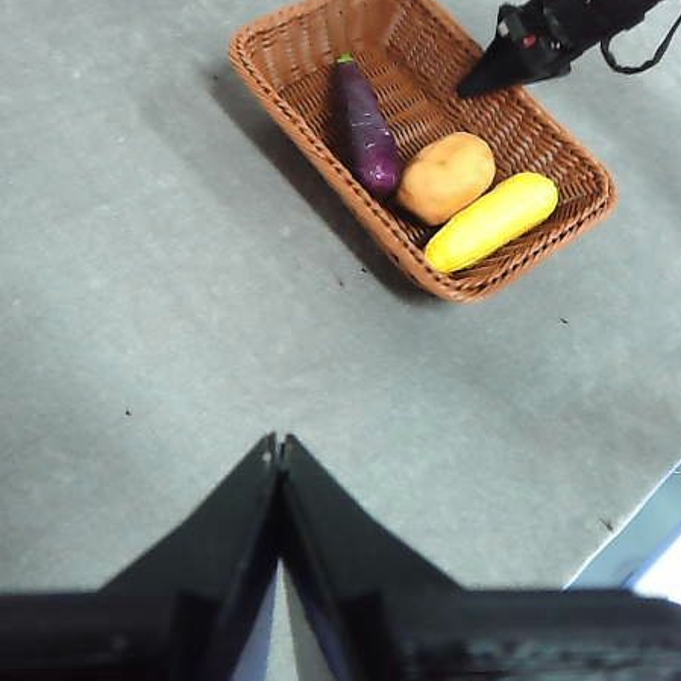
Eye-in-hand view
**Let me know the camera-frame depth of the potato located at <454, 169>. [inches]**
~20.7 in

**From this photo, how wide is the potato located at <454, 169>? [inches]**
~2.3 in

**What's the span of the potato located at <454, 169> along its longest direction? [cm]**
~8.1 cm

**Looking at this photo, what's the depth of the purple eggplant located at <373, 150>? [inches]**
~21.5 in

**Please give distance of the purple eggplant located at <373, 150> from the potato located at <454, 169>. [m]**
~0.065 m

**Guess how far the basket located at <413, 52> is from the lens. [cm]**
~63.3 cm

